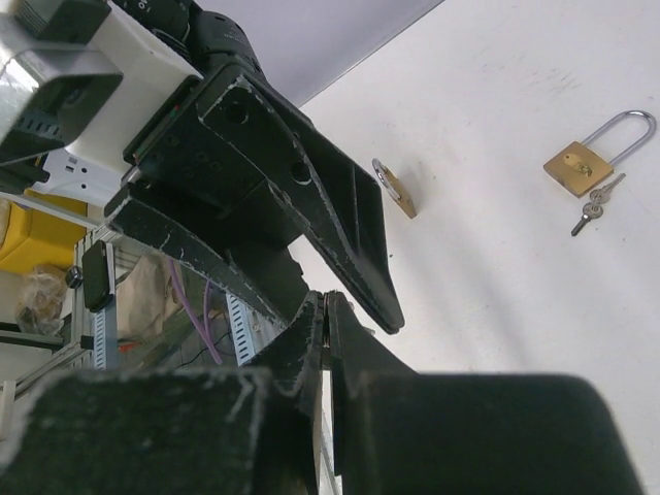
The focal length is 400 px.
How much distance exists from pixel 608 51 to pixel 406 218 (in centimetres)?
32.3

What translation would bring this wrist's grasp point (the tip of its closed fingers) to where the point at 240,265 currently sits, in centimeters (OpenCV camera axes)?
(-4.0, -1.1, 3.5)

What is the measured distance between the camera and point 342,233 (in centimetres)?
17.2

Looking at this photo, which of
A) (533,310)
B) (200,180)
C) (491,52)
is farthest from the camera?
(491,52)

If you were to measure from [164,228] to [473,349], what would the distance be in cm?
40.0

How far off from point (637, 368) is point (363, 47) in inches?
27.07

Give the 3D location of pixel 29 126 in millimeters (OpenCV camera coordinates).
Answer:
(-102, -42, 134)

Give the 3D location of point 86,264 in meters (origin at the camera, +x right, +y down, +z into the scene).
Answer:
(-0.575, 0.033, 0.932)

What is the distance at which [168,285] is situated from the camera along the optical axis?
1.069 m

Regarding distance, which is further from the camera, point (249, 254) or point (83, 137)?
point (249, 254)

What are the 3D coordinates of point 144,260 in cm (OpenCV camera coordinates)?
(-52.4, 2.8, 112.1)

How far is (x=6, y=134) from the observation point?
129 mm

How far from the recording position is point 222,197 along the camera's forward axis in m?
0.186

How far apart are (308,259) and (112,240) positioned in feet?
1.871

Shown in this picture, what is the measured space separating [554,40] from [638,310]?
37.2 centimetres

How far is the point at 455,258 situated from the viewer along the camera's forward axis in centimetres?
51.3

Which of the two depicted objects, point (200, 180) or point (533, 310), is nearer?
point (200, 180)

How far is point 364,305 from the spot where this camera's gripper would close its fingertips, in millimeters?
29

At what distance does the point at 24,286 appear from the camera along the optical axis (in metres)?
2.450

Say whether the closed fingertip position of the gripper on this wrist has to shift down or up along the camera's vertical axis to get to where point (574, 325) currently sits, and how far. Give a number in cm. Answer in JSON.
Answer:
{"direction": "down", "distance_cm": 6.2}

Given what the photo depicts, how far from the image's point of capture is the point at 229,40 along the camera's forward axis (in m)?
0.215

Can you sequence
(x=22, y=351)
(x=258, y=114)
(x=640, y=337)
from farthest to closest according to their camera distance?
(x=22, y=351) → (x=640, y=337) → (x=258, y=114)

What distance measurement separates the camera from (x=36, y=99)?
123 millimetres

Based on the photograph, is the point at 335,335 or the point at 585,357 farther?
the point at 585,357

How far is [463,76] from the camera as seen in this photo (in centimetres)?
59.4

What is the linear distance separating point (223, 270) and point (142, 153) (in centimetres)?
5.9

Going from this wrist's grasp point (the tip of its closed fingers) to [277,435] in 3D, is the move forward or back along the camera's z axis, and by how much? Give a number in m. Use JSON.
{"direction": "back", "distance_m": 0.109}
